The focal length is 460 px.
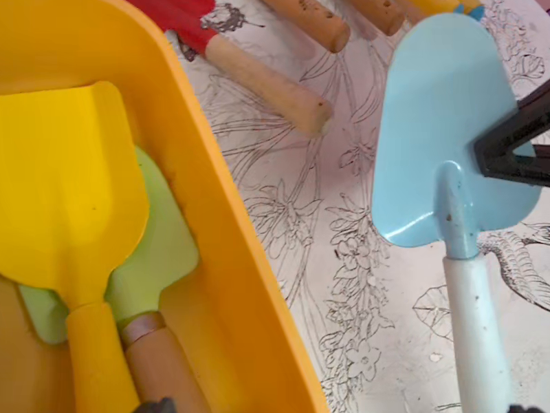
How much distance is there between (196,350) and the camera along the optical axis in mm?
224

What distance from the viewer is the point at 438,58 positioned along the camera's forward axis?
0.160 meters

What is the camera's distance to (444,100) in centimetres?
16.7

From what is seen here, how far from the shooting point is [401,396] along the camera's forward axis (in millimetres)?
250

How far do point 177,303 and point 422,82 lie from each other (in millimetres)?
145

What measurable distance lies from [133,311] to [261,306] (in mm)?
64

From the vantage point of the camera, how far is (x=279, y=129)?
293 millimetres

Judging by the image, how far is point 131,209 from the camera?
22.7 cm

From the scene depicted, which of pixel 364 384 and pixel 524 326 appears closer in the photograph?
pixel 364 384

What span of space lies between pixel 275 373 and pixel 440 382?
12.3cm

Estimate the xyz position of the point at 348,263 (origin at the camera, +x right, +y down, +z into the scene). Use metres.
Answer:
(0.044, 0.031, 0.271)

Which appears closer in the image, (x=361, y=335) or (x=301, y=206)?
(x=361, y=335)

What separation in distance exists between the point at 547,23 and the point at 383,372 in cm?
40.7

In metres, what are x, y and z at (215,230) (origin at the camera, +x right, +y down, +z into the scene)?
(-0.024, 0.009, 0.205)

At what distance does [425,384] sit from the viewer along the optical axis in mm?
256

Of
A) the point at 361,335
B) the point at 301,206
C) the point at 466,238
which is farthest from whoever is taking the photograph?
the point at 301,206

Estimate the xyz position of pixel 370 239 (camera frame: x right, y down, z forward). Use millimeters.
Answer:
(60, 18, 282)

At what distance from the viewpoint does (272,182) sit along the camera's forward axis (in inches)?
10.90

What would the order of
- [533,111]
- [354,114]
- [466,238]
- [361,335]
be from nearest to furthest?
1. [533,111]
2. [466,238]
3. [361,335]
4. [354,114]

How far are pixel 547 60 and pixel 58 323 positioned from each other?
456 mm

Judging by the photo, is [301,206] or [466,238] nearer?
[466,238]

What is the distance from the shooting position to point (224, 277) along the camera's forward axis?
0.207 meters

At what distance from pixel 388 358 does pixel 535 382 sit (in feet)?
0.346
